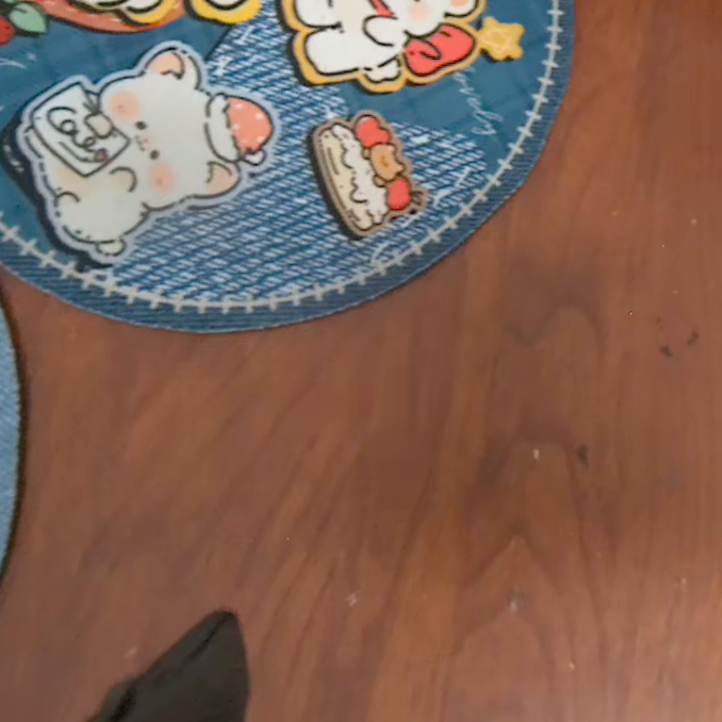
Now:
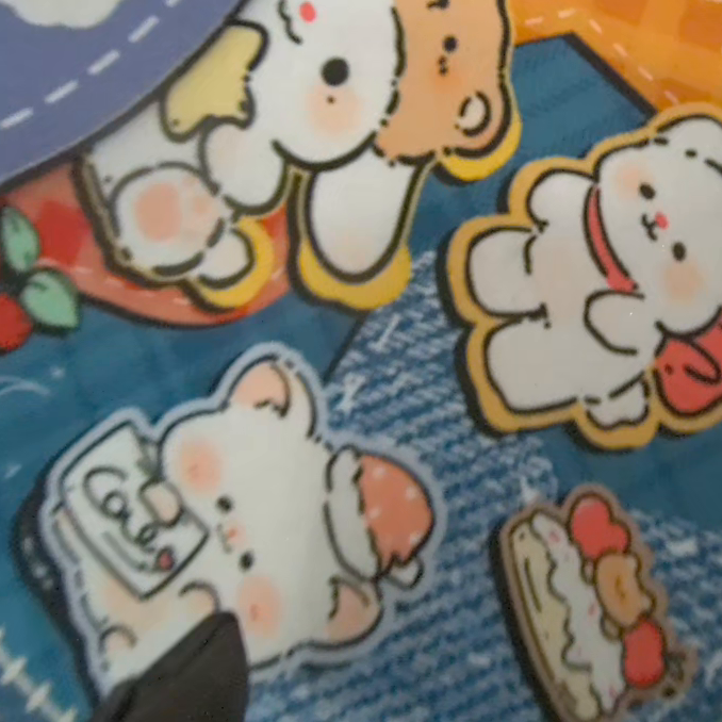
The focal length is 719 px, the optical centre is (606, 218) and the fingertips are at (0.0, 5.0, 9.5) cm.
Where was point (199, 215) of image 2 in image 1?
out of view
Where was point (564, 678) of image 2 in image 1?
[352, 208]
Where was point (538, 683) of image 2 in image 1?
[336, 211]
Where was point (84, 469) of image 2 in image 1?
[47, 107]
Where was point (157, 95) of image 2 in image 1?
out of view
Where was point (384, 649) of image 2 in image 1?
[241, 197]
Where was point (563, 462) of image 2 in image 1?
[351, 99]
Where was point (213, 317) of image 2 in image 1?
[135, 28]
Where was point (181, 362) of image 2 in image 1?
[114, 51]
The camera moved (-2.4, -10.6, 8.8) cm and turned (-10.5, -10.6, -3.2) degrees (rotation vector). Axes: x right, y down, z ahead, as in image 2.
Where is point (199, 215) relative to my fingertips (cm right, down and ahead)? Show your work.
Same point in image 1: out of view, so can't triangulate
Depth by eye ≈ 11.7 cm
Right of the camera = (x - centre x) * depth / focal length = (199 - 606) * 11.7 / 719 = -6.6 cm
Down from the camera = (y - centre y) * depth / focal length = (215 - 218) * 11.7 / 719 = 0.0 cm
Offset = (right, down, depth) - fingertips = (-6.6, 0.0, 11.7) - (0.0, 5.0, 9.5) = (-6.6, -5.0, 2.2) cm
Between the fingers? no
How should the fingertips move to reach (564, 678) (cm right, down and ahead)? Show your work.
Same point in image 1: (352, 208)
Lens distortion: small
Corrected for the turn = (352, 208) rotated by (10.5, 10.6, 3.2) degrees = (495, 67)
Parallax in y = 67 - 678 = -611 px
Pixels from centre = 67 - 218 = -151 px
Depth = (focal length * move down - pixels from centre * move ahead) / parallax = (719 * (-10.6) - (-151) * 8.8) / (-611) = (-7621.4 - (-1328.8)) / (-611) = -6292.6 / (-611) = 10.3 cm
Right of the camera ≈ -0.6 cm
Down from the camera ≈ 6.2 cm
Offset = (right, down, depth) - fingertips = (-0.6, 6.2, 10.3) - (0.0, 5.0, 9.5) = (-0.6, 1.2, 0.8) cm
Between the fingers? maybe
